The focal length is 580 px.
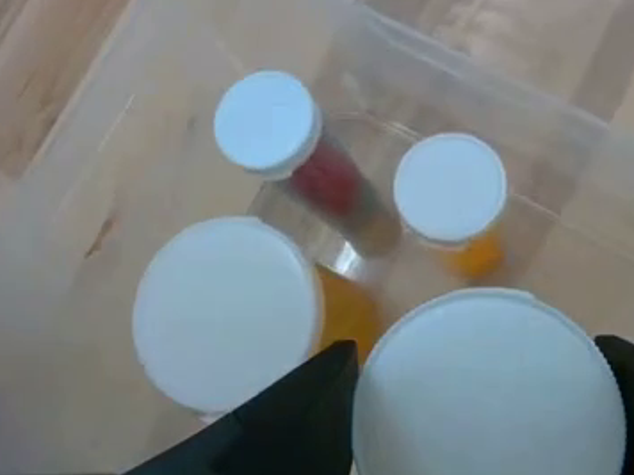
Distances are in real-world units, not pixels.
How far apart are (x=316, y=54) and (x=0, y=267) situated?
0.151 m

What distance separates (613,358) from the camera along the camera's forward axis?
0.287 feet

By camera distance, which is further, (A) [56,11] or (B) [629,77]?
(A) [56,11]

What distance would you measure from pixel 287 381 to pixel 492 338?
32 millimetres

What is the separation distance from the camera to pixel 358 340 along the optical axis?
187 millimetres

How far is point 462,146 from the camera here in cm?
13.1

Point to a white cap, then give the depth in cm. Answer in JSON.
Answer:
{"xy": [488, 427], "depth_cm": 8.4}

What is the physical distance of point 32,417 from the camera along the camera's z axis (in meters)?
0.234

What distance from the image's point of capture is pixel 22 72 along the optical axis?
0.885 feet

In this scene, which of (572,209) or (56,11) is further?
(56,11)

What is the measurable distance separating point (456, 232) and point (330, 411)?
5.9cm

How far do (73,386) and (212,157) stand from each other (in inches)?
3.95

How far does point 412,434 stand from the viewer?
8.8 centimetres

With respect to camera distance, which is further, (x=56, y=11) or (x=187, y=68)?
(x=56, y=11)

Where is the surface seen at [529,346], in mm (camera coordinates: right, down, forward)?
(33, 17, 86)

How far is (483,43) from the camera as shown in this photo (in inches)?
8.11

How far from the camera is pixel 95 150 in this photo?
0.250m

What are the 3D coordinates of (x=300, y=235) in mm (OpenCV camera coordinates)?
(-5, 0, 214)
